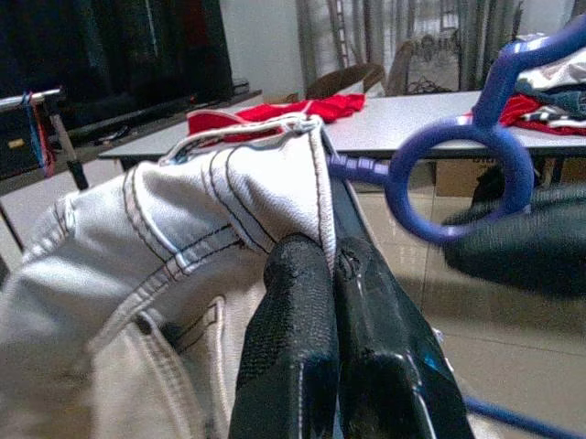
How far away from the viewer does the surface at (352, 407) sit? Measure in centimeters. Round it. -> 6cm
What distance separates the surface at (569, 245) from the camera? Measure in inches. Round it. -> 4in
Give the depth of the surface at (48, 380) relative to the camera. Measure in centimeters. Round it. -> 15cm
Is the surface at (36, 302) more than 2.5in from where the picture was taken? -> Yep
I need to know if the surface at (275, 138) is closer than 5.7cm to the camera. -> Nope
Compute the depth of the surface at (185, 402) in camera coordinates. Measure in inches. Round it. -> 5in
